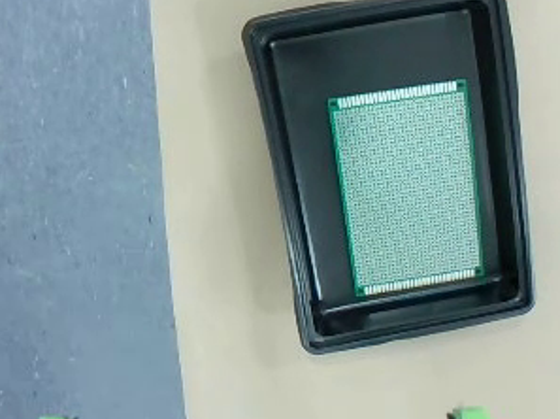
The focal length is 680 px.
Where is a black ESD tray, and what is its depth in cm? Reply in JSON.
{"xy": [411, 38], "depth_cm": 36.0}
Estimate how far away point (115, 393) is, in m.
1.444
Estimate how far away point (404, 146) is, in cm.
37.9
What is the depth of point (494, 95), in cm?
35.1
